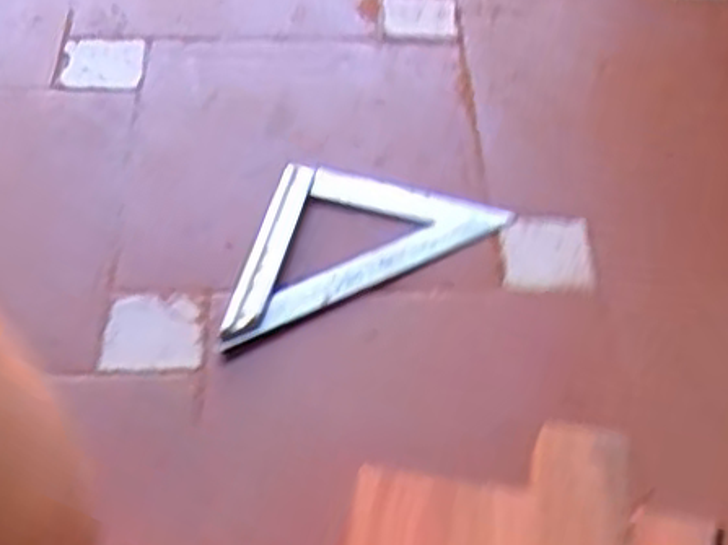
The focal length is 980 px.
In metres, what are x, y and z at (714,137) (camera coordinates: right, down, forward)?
(0.328, -0.127, 0.917)

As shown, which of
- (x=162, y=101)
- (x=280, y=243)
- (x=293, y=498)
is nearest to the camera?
(x=293, y=498)

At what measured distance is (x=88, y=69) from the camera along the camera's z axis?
85.4cm

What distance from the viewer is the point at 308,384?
27.62 inches

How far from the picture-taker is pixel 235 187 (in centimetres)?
80.0

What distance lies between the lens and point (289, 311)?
2.365 ft

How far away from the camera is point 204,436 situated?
69.0 centimetres

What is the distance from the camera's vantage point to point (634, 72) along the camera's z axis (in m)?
0.934

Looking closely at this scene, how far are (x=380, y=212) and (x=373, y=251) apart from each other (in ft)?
0.156

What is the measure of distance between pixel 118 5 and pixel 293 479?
0.498 m

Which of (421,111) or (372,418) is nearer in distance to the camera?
(372,418)

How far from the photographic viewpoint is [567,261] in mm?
761

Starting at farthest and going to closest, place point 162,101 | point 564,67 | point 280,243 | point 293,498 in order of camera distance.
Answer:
point 564,67 > point 162,101 > point 280,243 > point 293,498

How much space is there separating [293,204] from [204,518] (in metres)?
0.255

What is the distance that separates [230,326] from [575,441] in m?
0.259

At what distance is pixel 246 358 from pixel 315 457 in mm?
86

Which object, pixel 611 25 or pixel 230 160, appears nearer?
pixel 230 160

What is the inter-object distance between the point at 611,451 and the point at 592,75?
456mm

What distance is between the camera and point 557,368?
2.372 ft

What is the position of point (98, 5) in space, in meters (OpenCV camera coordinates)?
(-0.254, -0.255, 0.922)

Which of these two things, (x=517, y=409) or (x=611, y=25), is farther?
(x=611, y=25)

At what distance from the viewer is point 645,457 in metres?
0.691

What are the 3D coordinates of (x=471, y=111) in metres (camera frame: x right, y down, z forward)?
(0.095, -0.143, 0.865)
